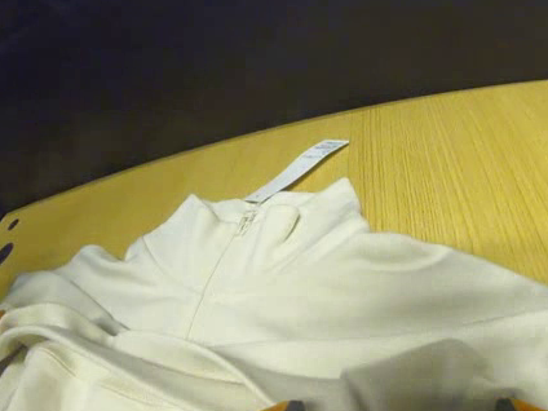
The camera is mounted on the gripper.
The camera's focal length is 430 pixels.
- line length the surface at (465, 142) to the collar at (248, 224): 200 mm.
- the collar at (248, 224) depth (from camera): 332 mm.
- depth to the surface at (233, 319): 250 mm.
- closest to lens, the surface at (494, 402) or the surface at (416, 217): The surface at (494, 402).
